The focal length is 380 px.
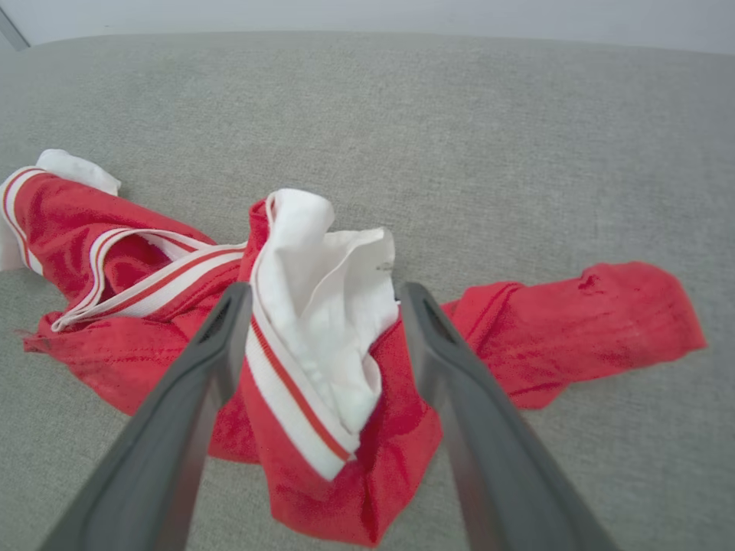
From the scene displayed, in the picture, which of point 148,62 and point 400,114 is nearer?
point 400,114

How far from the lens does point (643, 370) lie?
0.18m

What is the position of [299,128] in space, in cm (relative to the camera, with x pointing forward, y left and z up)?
(28.4, 5.2, 11.4)

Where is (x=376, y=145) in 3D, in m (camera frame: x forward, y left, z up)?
(0.269, -0.006, 0.093)

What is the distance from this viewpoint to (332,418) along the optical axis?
134mm

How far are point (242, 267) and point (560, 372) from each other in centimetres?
14.3

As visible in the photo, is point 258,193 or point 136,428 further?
point 258,193

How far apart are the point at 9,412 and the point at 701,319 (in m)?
0.38

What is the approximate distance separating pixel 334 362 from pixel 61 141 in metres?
0.35

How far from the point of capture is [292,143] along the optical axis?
27.6 centimetres

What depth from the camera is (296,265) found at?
14.7cm

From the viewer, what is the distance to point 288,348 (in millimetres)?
134

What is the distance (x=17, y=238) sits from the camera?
0.672ft

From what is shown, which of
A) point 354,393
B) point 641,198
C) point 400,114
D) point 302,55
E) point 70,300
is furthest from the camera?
point 302,55

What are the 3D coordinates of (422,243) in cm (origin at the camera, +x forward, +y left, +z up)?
(22.2, -3.1, 1.9)

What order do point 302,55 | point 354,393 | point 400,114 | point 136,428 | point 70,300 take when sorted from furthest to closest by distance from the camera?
point 302,55
point 400,114
point 70,300
point 354,393
point 136,428

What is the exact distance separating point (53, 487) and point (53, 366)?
0.227ft

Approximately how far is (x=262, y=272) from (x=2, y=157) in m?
0.36

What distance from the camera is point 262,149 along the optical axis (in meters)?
0.27

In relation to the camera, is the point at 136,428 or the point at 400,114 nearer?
the point at 136,428

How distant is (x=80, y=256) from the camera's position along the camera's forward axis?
0.19 m

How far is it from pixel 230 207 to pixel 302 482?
180 millimetres

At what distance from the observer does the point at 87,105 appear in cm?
33.5
